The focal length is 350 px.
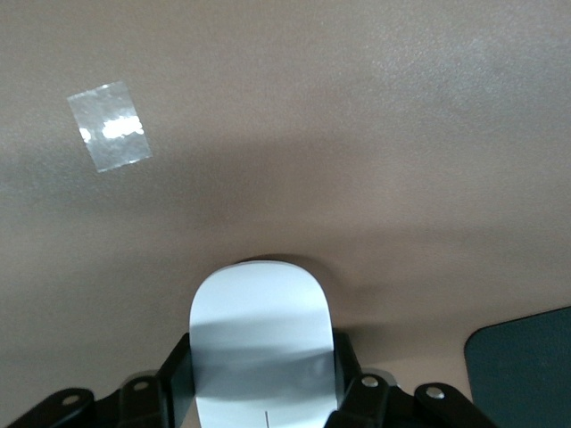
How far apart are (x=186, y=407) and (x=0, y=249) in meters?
0.10

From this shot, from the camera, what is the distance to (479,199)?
0.14m

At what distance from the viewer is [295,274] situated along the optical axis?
0.463 feet

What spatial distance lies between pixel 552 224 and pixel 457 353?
0.07m

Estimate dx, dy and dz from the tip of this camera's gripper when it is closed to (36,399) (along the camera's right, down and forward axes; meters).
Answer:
(-0.112, 0.026, 0.003)

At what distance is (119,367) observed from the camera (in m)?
0.16

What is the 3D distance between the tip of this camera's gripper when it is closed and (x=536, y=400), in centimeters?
13.2

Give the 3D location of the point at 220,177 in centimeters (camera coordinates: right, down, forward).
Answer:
(-2.7, -1.6, 13.9)

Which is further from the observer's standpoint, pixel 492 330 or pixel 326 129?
pixel 492 330

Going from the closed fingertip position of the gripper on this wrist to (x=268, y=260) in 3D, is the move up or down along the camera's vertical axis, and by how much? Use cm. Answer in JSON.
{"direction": "up", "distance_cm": 4.5}

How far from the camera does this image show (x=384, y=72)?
0.13 meters

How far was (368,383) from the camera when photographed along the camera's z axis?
0.363ft

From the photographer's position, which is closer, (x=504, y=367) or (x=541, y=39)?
(x=541, y=39)

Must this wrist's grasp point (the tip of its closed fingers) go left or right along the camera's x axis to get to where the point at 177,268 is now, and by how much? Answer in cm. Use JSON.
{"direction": "left", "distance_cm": 3.8}

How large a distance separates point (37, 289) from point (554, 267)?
0.23 m

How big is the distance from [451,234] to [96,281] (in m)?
0.15

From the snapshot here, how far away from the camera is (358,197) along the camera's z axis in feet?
0.46

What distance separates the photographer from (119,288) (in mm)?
152

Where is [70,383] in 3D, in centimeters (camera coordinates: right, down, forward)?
(-10.5, 8.0, 16.5)

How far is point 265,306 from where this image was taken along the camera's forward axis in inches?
5.56

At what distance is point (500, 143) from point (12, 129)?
192 millimetres

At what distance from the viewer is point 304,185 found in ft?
0.46

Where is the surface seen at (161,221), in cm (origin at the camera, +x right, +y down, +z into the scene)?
(-5.3, 0.2, 14.4)

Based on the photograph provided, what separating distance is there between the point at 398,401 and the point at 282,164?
3.65 inches
